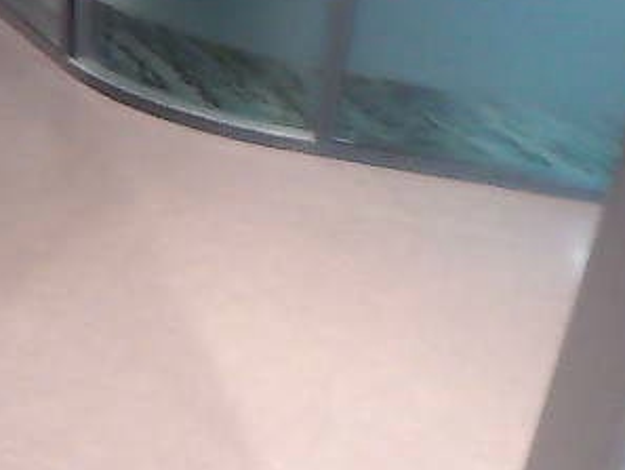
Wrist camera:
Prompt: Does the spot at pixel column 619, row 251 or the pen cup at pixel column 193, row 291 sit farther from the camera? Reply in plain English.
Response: I can't answer that: there isn't a pen cup in the photo.

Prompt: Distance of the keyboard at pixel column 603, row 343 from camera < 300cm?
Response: I don't see the keyboard anywhere in the frame.

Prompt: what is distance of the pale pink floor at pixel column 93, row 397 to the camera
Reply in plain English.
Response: I'd estimate 155cm.

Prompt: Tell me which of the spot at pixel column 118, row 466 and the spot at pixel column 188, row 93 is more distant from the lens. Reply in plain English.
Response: The spot at pixel column 188, row 93 is further away.

